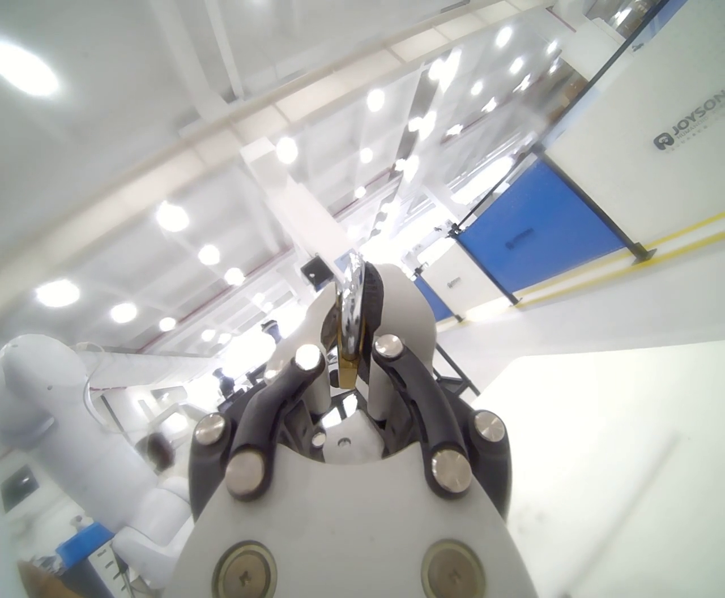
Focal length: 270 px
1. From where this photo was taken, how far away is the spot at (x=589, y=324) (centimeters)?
175.3 cm
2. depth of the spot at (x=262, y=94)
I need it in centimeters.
271.1 cm
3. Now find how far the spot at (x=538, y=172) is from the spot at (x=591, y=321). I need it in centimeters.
122.9 cm
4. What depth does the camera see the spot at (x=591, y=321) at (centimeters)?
175.4 cm
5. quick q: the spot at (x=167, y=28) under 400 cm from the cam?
yes
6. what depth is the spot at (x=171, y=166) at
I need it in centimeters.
253.9 cm
